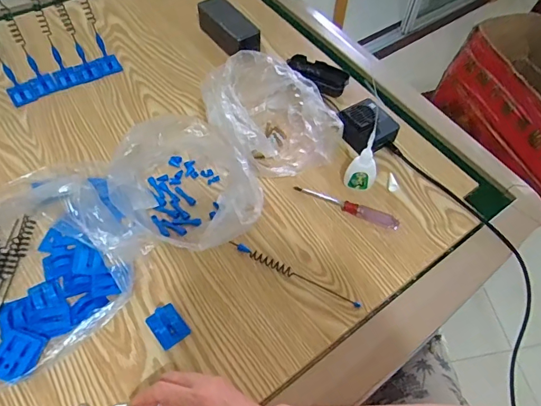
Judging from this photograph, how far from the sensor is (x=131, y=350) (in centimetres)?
48.1

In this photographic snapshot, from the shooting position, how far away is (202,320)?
0.501 m

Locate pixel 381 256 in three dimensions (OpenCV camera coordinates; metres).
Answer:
(0.147, 0.070, 0.557)

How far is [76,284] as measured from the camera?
0.513 metres

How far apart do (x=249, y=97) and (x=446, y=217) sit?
13.21 inches

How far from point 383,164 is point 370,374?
0.301 meters

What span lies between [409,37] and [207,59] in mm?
1631

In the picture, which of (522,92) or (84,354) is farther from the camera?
(522,92)

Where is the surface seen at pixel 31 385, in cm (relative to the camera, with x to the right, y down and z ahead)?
(-24.6, 18.9, 45.5)

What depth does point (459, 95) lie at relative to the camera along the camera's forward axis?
1.005 metres

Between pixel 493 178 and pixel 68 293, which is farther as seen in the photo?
pixel 493 178

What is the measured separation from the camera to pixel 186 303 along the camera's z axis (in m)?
0.512

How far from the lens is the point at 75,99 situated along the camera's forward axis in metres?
0.694

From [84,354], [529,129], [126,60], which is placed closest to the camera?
[84,354]

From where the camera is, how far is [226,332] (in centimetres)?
49.5

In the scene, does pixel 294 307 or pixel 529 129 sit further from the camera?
pixel 529 129

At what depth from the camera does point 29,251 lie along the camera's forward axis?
0.540m

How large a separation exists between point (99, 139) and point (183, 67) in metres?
0.194

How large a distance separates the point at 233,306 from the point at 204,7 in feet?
1.791

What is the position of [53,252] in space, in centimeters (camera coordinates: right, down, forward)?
(-26.5, 6.1, 53.4)

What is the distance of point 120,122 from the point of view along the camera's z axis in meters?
0.671

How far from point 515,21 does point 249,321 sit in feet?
3.306

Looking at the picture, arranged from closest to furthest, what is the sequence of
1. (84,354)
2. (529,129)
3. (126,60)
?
(84,354) → (126,60) → (529,129)
